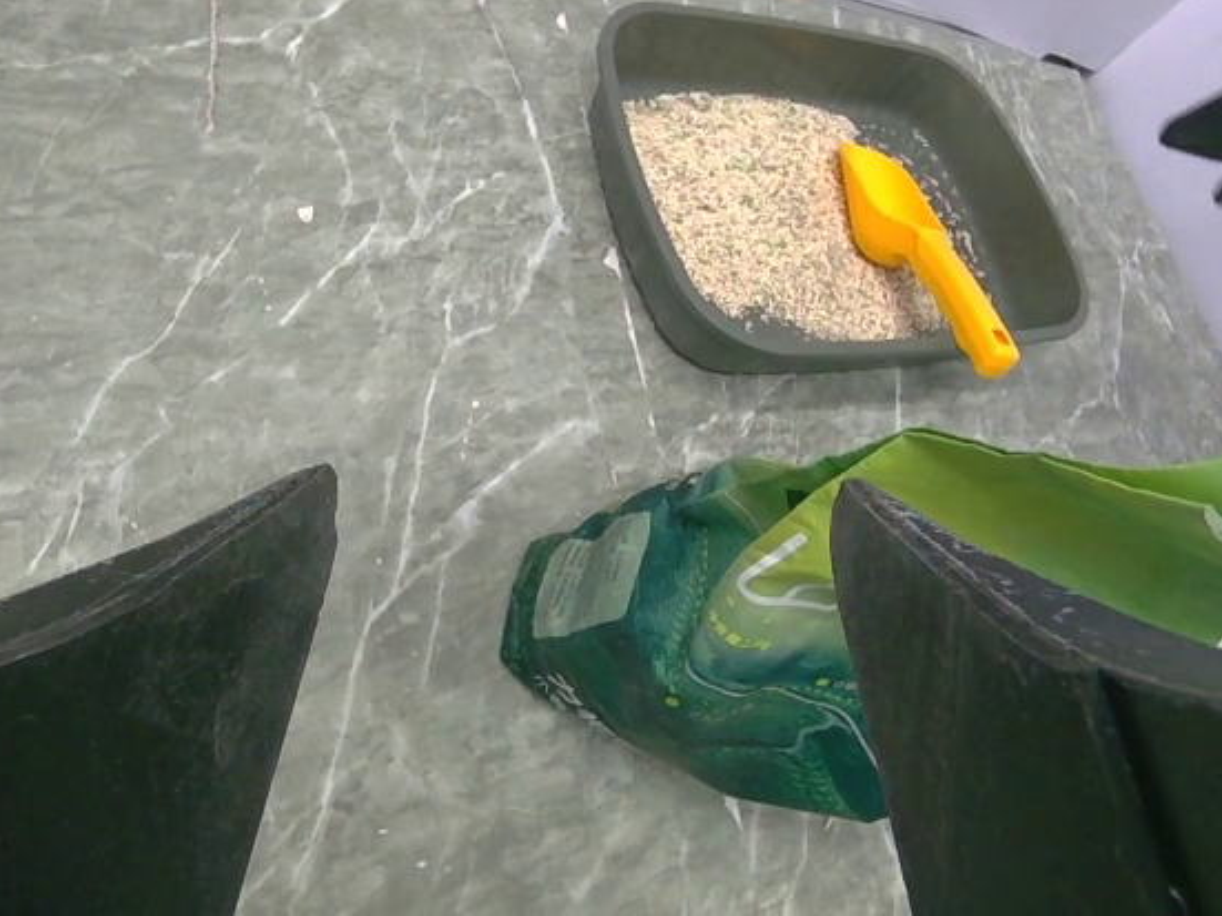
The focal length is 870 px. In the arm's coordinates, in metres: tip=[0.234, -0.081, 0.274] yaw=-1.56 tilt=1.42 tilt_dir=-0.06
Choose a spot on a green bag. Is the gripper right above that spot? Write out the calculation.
Green bag: at (675, 622)
Going straight down, the gripper lands at: (341, 718)
Gap right in the picture ≈ 0.092 m
Gap up in the picture ≈ 0.023 m
Picture right, in the arm's axes = (cos(yaw), sin(yaw)) = (cos(-1.56), sin(-1.56)) = (0.011, -1.000)
Picture up, in the arm's axes = (-sin(yaw), cos(yaw)) = (1.000, 0.011)
Move = gap right * picture right + gap up * picture up = 0.092 * (0.011, -1.000) + 0.023 * (1.000, 0.011) = (0.024, -0.092) m
New position = tip + move = (0.234, -0.081) + (0.024, -0.092) = (0.258, -0.173) m
Distance to move = sqrt(0.024^2 + (-0.092)^2) = 0.095 m
Lined up (within 0.02 m)? 0.095 >= 0.02, so no
